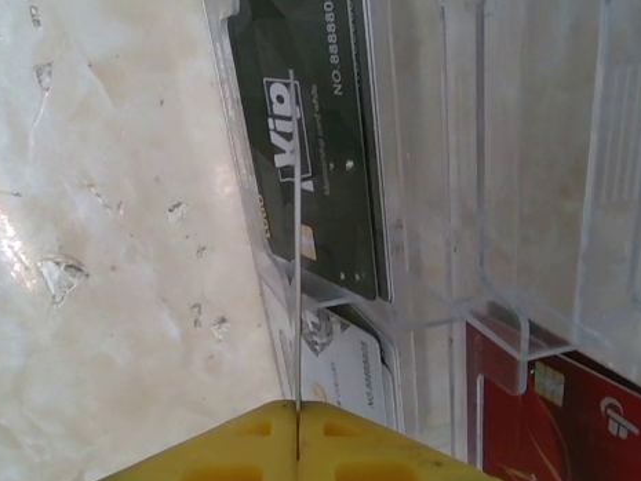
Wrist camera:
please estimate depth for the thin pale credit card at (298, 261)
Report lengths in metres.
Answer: about 0.161 m
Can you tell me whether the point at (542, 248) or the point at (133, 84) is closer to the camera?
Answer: the point at (133, 84)
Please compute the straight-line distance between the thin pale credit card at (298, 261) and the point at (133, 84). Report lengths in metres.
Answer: about 0.070 m
